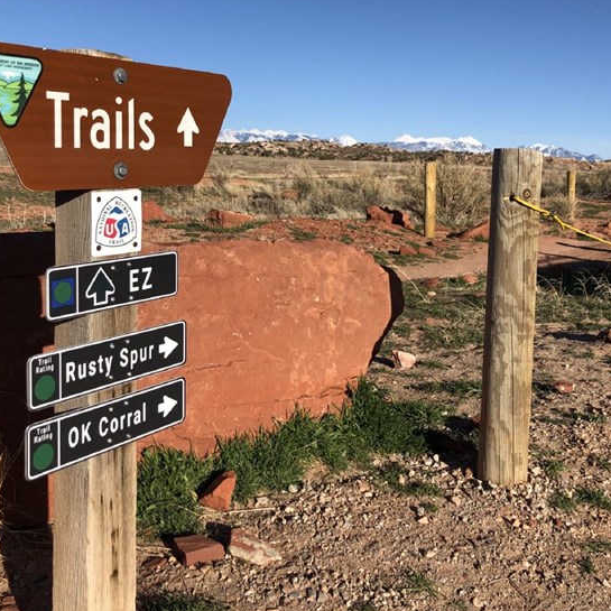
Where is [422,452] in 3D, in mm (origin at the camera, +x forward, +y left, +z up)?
(4678, -709, -893)

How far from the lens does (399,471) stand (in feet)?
14.6

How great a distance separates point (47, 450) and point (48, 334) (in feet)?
5.41

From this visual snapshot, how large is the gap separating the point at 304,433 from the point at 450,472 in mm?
876

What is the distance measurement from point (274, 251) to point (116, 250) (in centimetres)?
229

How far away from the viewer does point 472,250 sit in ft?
43.6

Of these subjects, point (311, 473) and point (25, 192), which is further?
point (25, 192)

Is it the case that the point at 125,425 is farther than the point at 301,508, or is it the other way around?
the point at 301,508

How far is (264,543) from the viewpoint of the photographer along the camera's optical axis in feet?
11.7

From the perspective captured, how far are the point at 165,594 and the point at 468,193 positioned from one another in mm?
15318

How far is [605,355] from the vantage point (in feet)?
21.6

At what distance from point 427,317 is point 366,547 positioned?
461 centimetres

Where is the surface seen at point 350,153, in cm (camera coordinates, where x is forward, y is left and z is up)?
(6986, -409, 1391)

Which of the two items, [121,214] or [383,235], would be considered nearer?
[121,214]

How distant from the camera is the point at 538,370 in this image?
625cm

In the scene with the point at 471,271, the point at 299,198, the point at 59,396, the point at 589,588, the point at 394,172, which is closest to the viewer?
the point at 59,396

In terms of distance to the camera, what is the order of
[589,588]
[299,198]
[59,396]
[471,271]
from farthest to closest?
1. [299,198]
2. [471,271]
3. [589,588]
4. [59,396]

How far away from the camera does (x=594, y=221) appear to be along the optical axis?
60.1ft

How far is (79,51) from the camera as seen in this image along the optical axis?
2.09 metres

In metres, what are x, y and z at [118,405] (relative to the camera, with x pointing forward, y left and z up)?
(2.25, 0.55, -0.29)

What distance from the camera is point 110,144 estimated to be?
2149 millimetres

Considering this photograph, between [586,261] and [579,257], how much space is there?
51cm

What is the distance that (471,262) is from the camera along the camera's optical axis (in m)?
12.2
